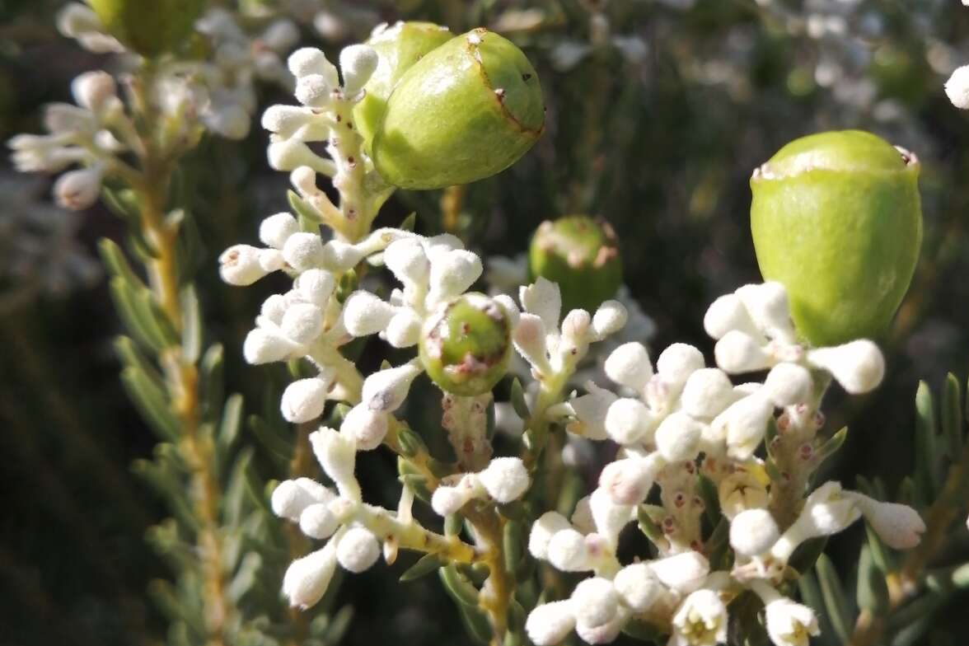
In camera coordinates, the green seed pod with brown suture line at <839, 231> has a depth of 0.093 meters.
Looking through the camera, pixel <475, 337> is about 0.089 meters away.
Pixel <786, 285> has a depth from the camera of 0.095 meters.
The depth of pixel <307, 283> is 0.094 meters.
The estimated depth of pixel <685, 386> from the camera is 0.092 meters.
